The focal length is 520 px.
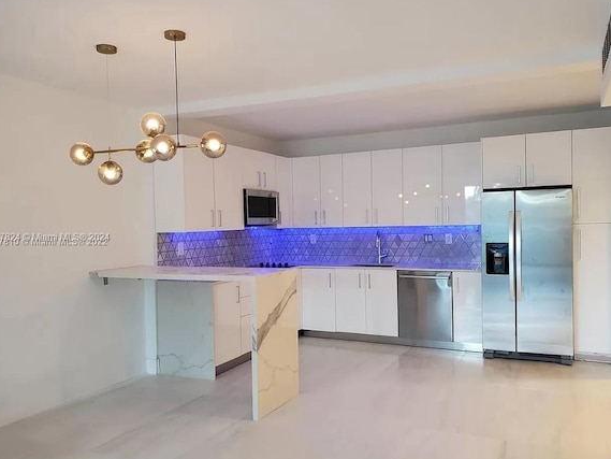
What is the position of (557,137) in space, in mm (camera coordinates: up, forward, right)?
(889, 4947, 2433)

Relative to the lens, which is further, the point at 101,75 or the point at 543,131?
the point at 543,131

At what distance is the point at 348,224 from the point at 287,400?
8.77 feet

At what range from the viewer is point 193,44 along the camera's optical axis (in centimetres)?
315

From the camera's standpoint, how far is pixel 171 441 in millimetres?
3353

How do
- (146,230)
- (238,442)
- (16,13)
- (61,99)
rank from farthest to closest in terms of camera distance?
(146,230) > (61,99) > (238,442) > (16,13)

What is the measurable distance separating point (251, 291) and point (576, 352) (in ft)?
11.1

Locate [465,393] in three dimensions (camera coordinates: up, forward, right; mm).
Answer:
(-1325, 4115, 1290)

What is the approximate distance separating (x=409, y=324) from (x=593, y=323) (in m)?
1.81

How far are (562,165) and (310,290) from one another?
3.08 meters

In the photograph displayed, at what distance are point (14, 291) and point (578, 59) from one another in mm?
4140

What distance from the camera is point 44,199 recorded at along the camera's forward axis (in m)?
3.94

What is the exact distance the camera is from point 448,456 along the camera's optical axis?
3.03 m

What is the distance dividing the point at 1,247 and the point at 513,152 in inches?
179

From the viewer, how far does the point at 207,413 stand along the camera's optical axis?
3.86m

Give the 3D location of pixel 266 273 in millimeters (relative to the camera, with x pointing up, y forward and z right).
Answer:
(-330, 3852, -288)

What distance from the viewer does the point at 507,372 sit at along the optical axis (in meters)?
4.69

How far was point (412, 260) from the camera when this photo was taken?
6.22 m

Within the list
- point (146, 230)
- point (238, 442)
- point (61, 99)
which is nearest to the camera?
point (238, 442)

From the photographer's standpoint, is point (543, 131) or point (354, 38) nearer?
point (354, 38)

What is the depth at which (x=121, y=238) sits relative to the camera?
182 inches

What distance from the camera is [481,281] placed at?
5.26 m
